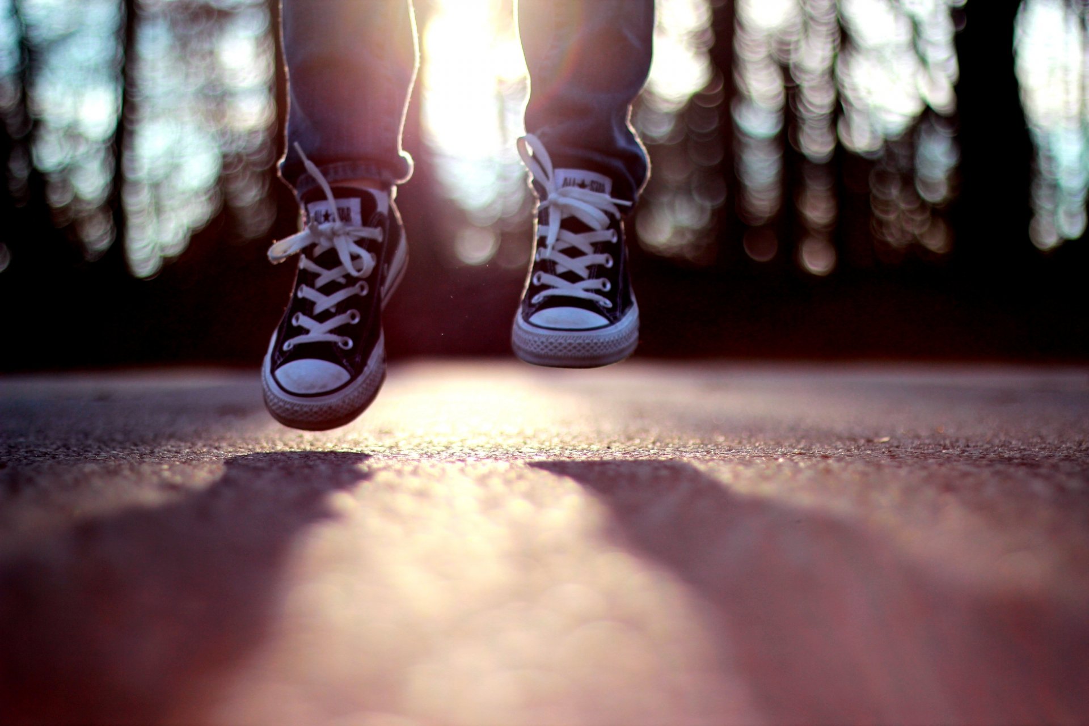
The 3D distance between the sneaker at pixel column 336, row 307 and the rubber sole at pixel column 346, row 396 comes to 8.1cm.
The camera's distance to the shoe tongue at pixel column 346, row 205 comes out to 84.1cm.
The white rubber toe cap at pixel column 568, row 319 appears at a camera distance of 80.9cm.
